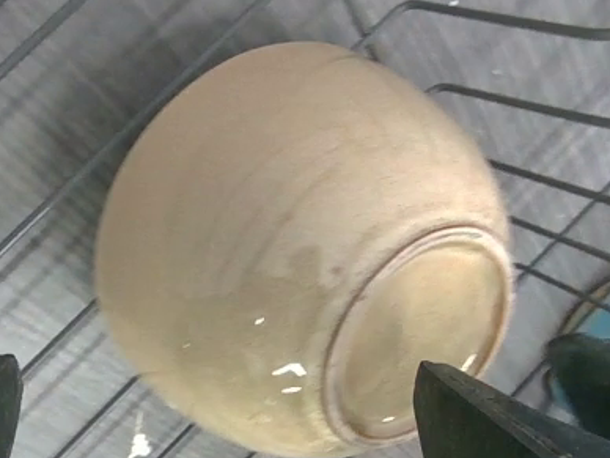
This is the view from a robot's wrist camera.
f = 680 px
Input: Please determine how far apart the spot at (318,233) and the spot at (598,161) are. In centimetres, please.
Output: Best guess: 23.4 cm.
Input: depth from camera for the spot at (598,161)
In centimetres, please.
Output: The camera is 32.9 cm from the spot at (598,161).
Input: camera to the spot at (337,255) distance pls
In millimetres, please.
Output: Depth: 136 mm.
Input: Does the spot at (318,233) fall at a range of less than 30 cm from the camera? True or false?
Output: true
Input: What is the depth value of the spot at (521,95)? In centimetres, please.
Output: Maybe 28.2 cm.
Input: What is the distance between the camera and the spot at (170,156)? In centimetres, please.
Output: Roughly 14.9 cm from the viewpoint.
